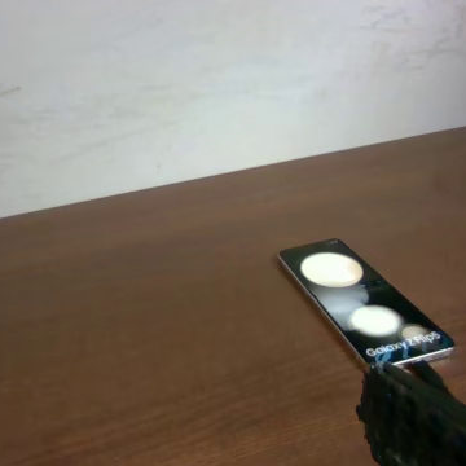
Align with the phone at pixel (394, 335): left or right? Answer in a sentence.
For alignment with the phone at pixel (394, 335), the direction of travel is right.
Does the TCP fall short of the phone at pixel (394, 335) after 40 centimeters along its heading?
No.
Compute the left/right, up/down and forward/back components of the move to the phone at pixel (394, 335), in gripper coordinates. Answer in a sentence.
The hand-frame displacement from the fingertips to the phone at pixel (394, 335) is 16.9 centimeters to the right, 14.0 centimeters down and 18.4 centimeters forward.
